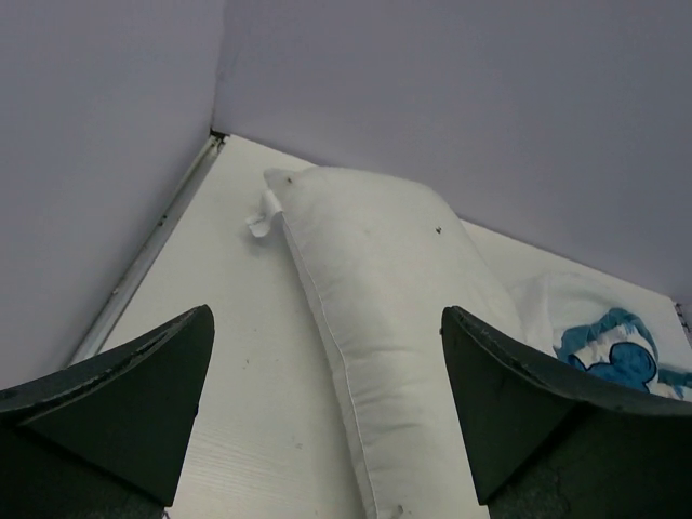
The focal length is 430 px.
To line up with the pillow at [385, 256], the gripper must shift right.
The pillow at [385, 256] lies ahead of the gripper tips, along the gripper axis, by 28.4 cm.
